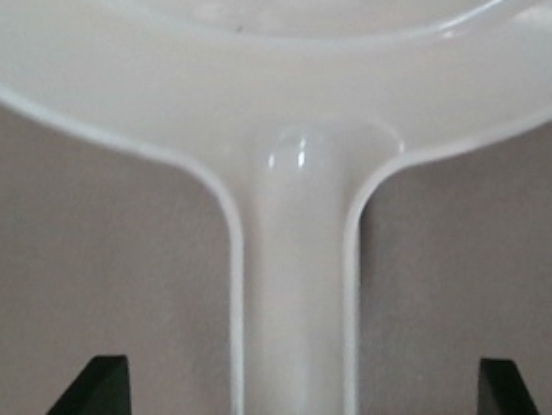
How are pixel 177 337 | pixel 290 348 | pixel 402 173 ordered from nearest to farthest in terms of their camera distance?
pixel 290 348 < pixel 402 173 < pixel 177 337

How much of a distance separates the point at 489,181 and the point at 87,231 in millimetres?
133

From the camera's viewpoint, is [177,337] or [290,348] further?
[177,337]

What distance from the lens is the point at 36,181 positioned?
9.51 inches

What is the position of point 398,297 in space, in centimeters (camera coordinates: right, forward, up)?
(4.3, 25.1, -3.1)

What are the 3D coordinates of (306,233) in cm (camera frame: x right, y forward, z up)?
(0.8, 19.3, -0.7)

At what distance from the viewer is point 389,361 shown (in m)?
0.263

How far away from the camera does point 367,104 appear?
0.195 meters

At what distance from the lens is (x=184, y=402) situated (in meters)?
0.277

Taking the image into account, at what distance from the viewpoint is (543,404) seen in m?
0.267

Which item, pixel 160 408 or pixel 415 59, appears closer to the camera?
pixel 415 59

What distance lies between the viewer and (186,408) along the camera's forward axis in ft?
0.911

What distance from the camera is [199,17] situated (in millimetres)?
209

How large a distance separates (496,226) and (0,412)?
0.627 ft

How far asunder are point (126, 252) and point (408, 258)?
9.4 cm

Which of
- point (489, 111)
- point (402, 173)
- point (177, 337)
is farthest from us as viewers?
point (177, 337)

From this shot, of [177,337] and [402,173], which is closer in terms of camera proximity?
[402,173]

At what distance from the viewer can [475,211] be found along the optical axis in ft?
0.770

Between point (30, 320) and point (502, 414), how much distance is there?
0.184m

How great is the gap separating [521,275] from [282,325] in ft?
0.310

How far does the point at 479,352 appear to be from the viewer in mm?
259

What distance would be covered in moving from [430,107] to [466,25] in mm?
39

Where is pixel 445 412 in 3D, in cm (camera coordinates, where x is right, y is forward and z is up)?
(6.3, 27.1, -7.5)
